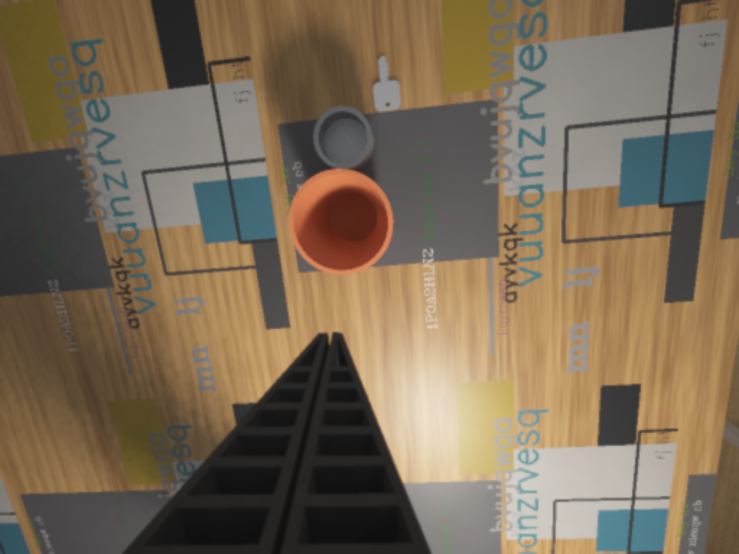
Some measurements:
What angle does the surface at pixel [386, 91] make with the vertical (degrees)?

90

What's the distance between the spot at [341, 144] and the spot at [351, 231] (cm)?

7

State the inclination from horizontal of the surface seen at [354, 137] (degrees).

0

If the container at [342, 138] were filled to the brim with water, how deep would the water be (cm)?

2

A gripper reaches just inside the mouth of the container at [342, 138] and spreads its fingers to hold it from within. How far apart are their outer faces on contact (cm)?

4

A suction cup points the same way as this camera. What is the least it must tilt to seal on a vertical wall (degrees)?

77

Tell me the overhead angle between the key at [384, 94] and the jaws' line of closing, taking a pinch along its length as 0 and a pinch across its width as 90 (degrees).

83

